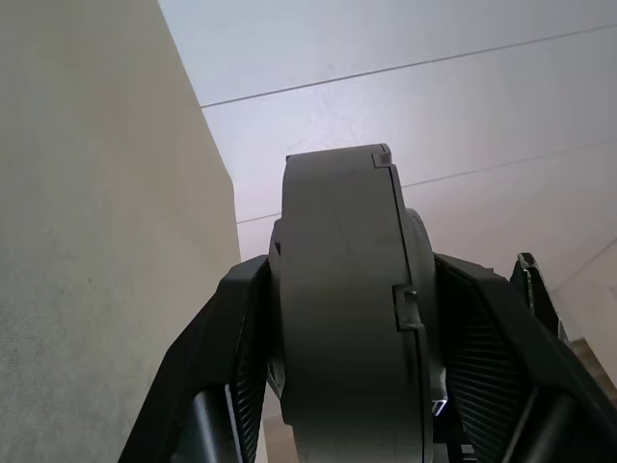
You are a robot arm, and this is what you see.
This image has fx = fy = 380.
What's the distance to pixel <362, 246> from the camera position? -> It's roughly 8.1 centimeters from the lens.
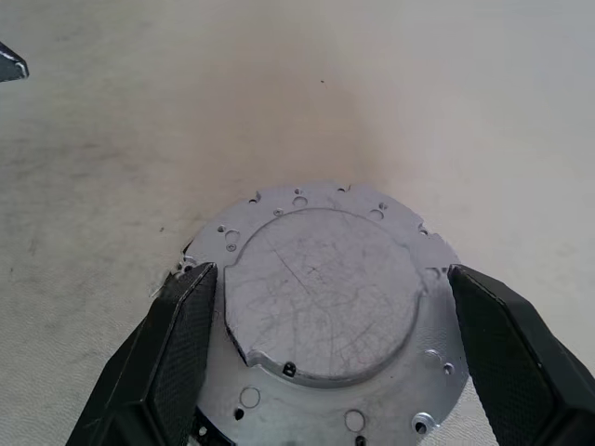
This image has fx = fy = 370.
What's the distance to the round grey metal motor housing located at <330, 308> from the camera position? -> It's roughly 9.4 centimeters from the lens.
